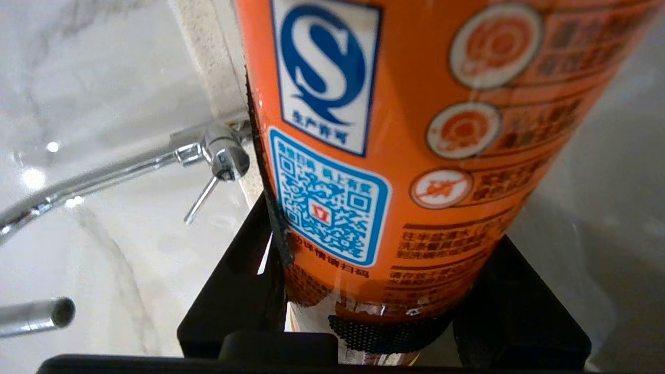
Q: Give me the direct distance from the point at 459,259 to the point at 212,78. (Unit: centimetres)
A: Approx. 45.6 centimetres
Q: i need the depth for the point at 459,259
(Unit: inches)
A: Approx. 2.7 inches
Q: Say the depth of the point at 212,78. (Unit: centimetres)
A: Approx. 45.0 centimetres
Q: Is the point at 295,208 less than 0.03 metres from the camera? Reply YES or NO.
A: NO
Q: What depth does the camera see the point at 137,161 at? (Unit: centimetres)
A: Approx. 39.0 centimetres
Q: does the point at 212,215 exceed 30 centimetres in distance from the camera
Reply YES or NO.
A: YES
